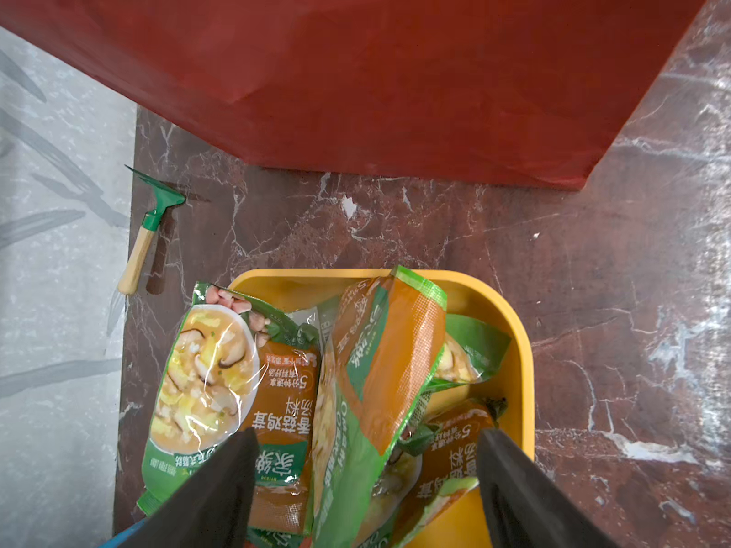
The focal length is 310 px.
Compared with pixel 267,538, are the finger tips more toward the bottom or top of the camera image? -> The finger tips are closer to the top edge than pixel 267,538.
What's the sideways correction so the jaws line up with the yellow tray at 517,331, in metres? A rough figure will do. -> I'd say 0.08 metres to the right.
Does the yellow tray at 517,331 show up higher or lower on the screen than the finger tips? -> In the picture, the yellow tray at 517,331 appears higher than the finger tips.
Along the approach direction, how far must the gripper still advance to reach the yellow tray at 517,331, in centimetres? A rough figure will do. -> Roughly 7 centimetres.
